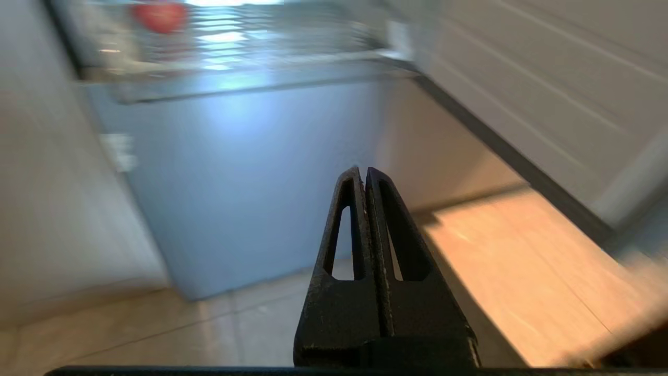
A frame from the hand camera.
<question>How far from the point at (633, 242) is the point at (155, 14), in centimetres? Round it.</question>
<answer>Looks like 70 cm.</answer>
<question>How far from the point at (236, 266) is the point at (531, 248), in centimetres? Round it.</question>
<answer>Looks like 111 cm.</answer>
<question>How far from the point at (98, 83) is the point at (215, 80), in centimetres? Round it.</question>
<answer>Looks like 24 cm.</answer>
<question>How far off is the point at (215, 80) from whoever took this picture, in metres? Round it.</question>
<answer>Its depth is about 0.47 m.</answer>
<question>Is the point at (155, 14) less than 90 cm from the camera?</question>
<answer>Yes</answer>
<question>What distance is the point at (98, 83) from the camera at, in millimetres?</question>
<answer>549 mm from the camera.</answer>
